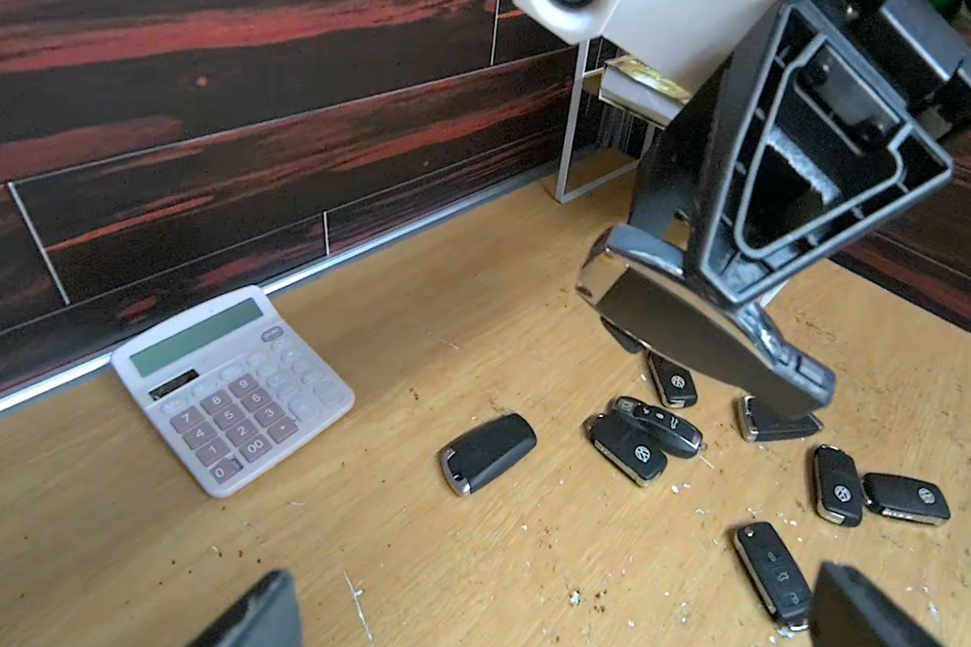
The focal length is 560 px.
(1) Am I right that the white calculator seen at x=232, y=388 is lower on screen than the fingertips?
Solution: No
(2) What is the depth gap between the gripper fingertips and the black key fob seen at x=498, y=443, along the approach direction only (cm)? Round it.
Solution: 28 centimetres
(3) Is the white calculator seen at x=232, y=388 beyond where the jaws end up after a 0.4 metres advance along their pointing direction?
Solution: No
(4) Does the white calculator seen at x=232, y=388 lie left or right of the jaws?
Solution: Left
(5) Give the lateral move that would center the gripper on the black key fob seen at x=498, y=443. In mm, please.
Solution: Left: 39 millimetres
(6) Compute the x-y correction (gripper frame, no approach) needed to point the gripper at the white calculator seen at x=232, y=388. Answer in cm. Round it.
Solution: Left: 25 centimetres, down: 18 centimetres
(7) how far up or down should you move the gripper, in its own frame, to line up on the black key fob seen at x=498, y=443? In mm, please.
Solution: Down: 220 millimetres
